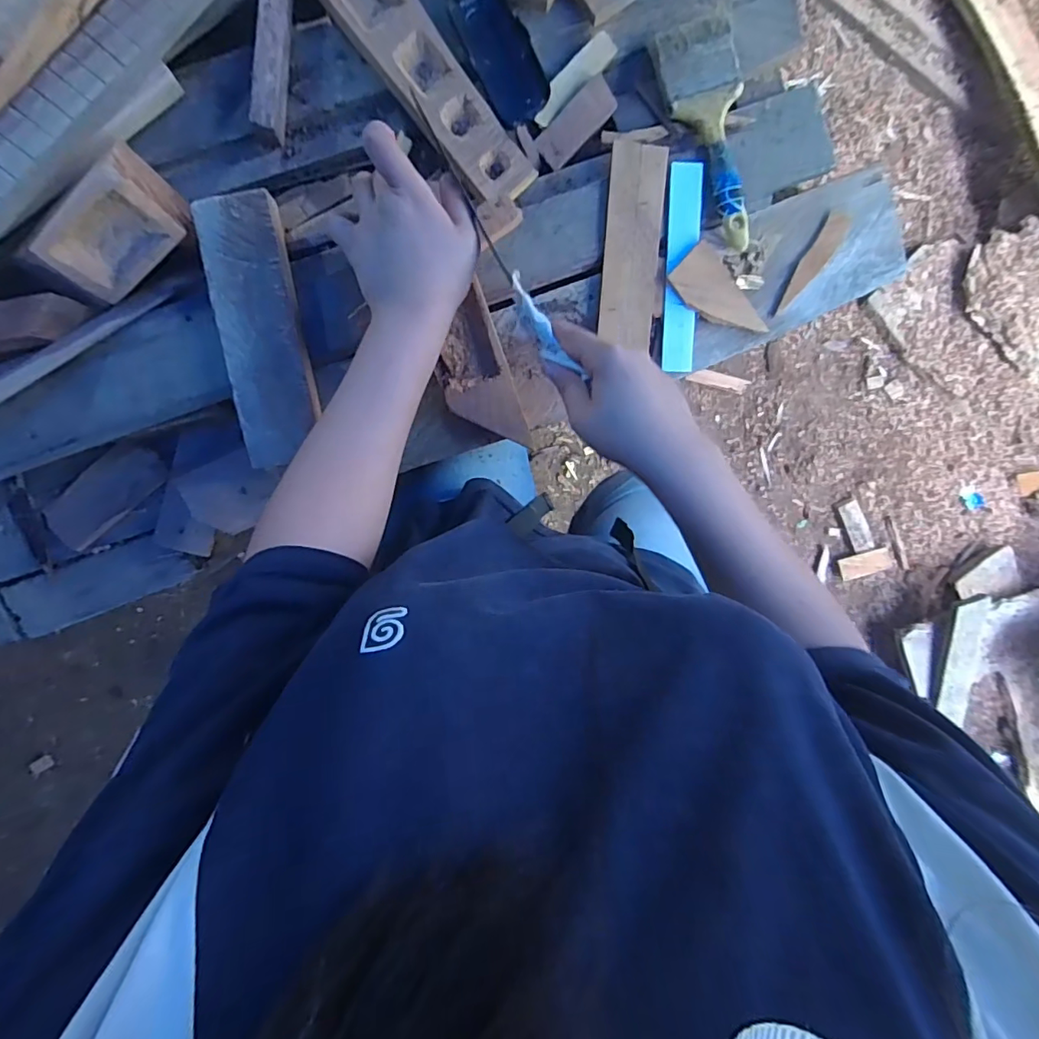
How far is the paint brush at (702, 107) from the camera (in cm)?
48.3
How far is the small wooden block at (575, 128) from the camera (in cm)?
48.1
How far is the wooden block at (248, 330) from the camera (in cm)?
45.2
